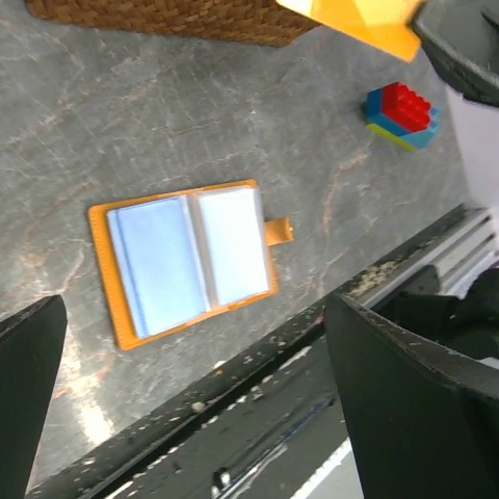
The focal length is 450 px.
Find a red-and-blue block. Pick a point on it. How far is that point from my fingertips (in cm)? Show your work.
Where the fingertips would meet: pixel (194, 307), depth ≈ 14.9 cm
Red-and-blue block: pixel (400, 112), depth ≈ 48.0 cm
Ahead = object depth - fingertip depth = 48.0 - 14.9 = 33.1 cm
Right of the fingertips ≈ 21.6 cm
Down from the fingertips ≈ -16.7 cm
Straight-line distance = √(ahead² + right² + down²) = √(33.1² + 21.6² + (-16.7)²) = 42.9 cm
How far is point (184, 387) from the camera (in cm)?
35.2
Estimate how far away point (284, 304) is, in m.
0.422
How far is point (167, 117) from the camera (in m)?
0.356
